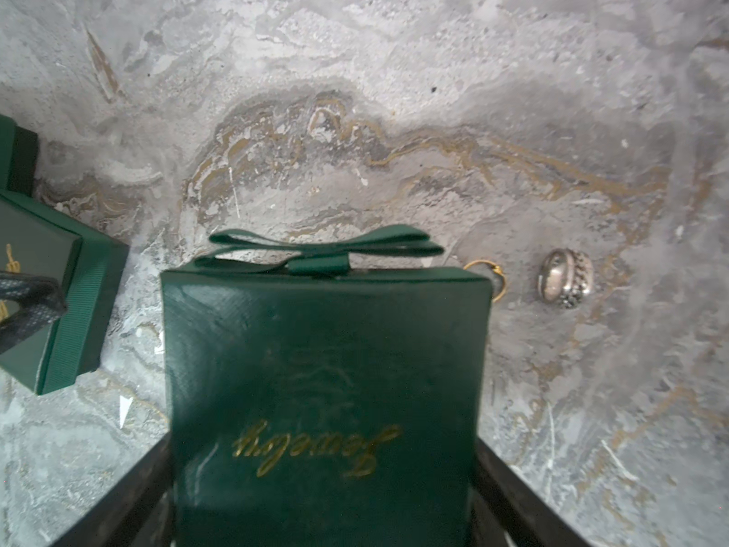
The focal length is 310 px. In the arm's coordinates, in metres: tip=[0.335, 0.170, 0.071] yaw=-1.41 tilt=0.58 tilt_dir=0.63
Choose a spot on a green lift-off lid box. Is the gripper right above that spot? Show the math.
Green lift-off lid box: pixel (25, 238)
Spot straight below the gripper: (358, 383)
Error right in the picture: about -0.176 m
Error up in the picture: about 0.068 m
Picture right, in the arm's axes = (cos(yaw), sin(yaw)) = (cos(-1.41), sin(-1.41)) = (0.160, -0.987)
Picture up, in the arm's axes = (-sin(yaw), cos(yaw)) = (0.987, 0.160)
Move = error right * picture right + error up * picture up = -0.176 * (0.160, -0.987) + 0.068 * (0.987, 0.160) = (0.039, 0.185) m
Target = tip + move = (0.335, 0.170) + (0.039, 0.185) = (0.374, 0.355) m
Distance to move = sqrt(0.039^2 + 0.185^2) = 0.189 m
Lined up (within 0.02 m)? 0.189 >= 0.02, so no
